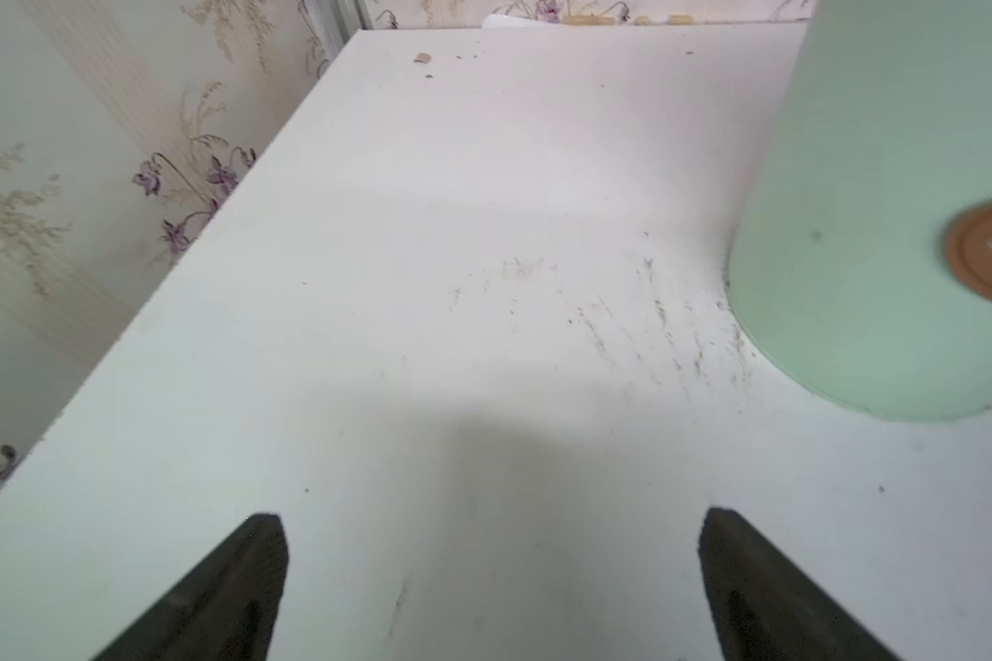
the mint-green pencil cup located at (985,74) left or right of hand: Right.
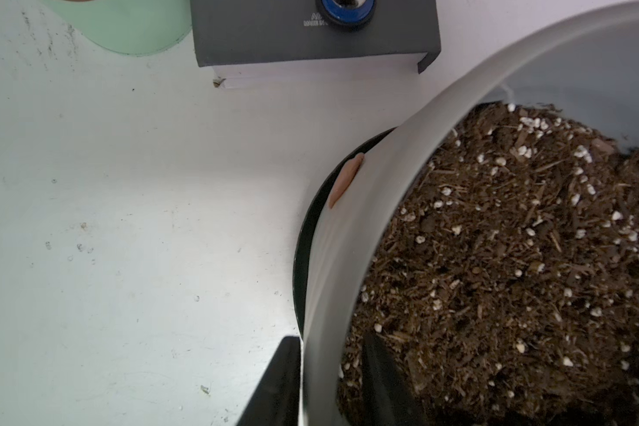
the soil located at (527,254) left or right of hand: Right.
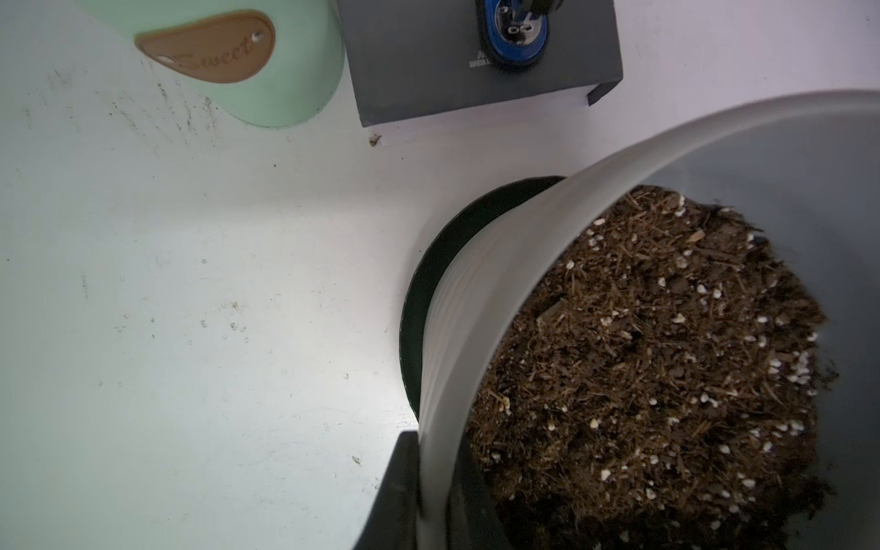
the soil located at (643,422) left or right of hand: Right.
